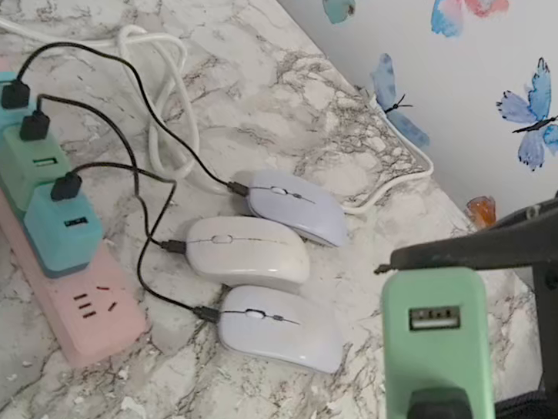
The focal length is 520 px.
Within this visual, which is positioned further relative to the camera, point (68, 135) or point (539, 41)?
point (539, 41)

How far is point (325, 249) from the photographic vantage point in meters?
0.536

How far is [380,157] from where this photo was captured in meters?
0.663

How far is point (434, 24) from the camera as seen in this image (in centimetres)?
68.4

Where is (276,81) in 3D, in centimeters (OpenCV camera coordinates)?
(0.4, -14.6, 64.6)

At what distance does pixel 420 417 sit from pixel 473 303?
0.026 m

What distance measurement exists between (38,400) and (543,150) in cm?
60.6

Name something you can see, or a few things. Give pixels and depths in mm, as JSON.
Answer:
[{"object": "green adapter", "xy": [433, 358], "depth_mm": 110}, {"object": "pale mice", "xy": [248, 249], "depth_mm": 460}, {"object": "pink power strip", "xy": [90, 313], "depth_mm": 377}]

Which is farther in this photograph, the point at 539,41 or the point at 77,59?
the point at 539,41

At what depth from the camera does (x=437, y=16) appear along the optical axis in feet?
2.224

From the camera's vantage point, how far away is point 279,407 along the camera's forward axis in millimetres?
425

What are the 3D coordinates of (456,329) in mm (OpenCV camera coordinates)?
(40, 25, 111)

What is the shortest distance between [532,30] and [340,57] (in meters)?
0.299

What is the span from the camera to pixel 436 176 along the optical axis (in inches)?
30.33

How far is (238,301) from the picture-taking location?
17.29 inches

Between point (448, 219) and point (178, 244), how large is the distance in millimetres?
367

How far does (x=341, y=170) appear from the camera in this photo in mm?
613

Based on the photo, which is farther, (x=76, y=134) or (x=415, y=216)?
(x=415, y=216)
